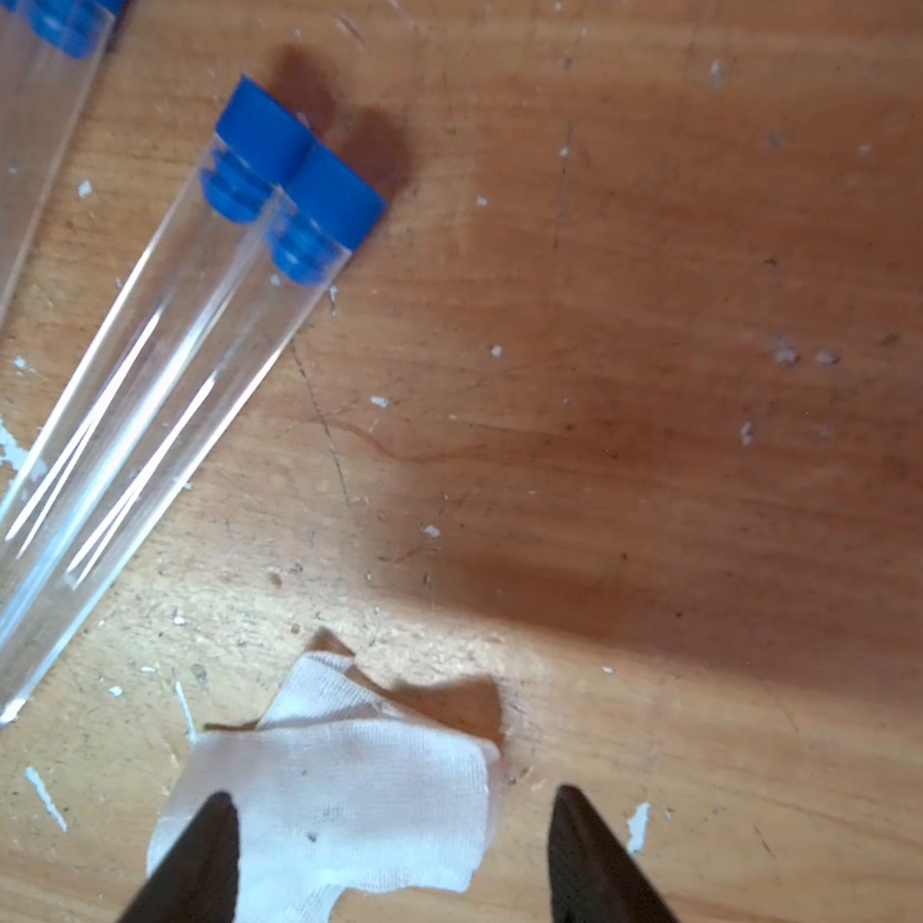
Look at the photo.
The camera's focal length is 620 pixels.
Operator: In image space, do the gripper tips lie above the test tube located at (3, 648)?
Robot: No.
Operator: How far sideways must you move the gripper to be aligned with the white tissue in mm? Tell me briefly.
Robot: 8 millimetres to the left, more or less.
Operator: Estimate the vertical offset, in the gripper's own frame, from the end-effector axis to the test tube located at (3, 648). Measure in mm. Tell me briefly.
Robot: Move 21 millimetres down.
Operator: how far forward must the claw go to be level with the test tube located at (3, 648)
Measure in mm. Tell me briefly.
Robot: Something like 60 millimetres.
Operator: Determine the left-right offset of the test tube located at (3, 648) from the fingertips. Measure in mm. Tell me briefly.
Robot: Roughly 102 millimetres to the left.
